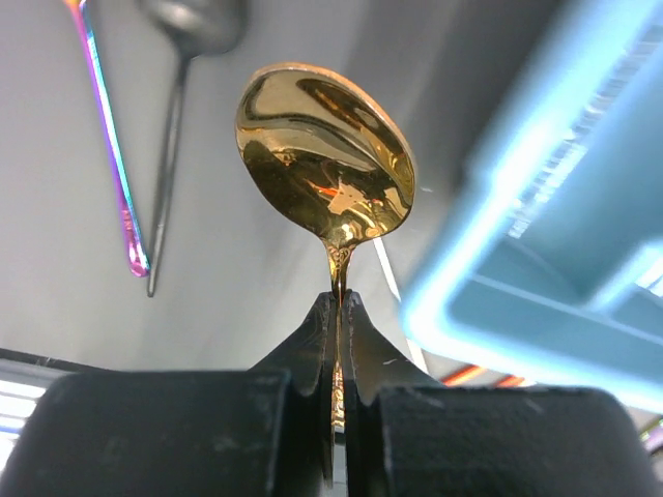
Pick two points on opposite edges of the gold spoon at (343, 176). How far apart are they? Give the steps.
Physical span ~ 4.3 cm
Endpoints: (279, 212), (405, 143)
Span in pixels = sqrt((405 - 279)**2 + (212 - 143)**2) = 144 px
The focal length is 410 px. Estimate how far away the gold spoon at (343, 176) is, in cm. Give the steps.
Depth = focal length * physical span / span in pixels = 410 * 4.3 / 144 = 12.2 cm
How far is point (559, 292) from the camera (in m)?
0.24
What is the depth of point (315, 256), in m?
0.27
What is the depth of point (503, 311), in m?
0.20
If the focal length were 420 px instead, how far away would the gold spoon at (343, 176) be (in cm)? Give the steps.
Depth = focal length * physical span / span in pixels = 420 * 4.3 / 144 = 12.5 cm
